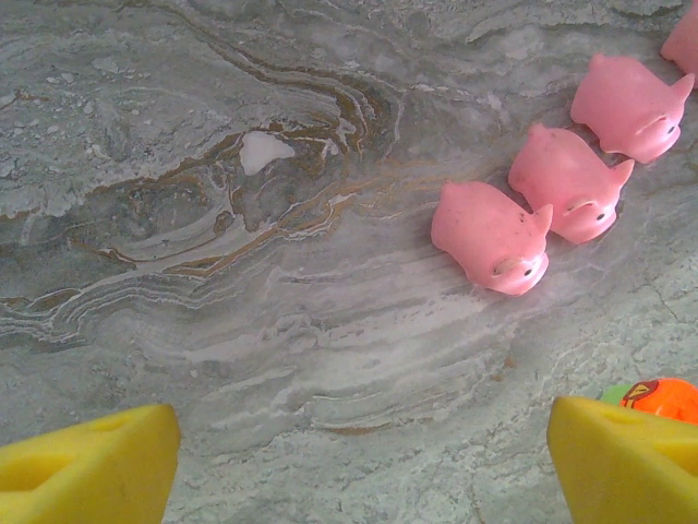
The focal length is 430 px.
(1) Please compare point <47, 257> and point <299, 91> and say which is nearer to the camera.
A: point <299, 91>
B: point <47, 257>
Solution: B
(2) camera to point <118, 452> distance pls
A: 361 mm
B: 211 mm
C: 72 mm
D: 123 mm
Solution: C
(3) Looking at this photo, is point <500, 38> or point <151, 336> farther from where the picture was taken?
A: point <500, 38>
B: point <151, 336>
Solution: A
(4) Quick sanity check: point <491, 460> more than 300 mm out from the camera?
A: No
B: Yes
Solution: A
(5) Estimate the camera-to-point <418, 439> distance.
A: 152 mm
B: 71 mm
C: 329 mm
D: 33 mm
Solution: A
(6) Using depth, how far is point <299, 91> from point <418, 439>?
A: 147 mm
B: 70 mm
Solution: A
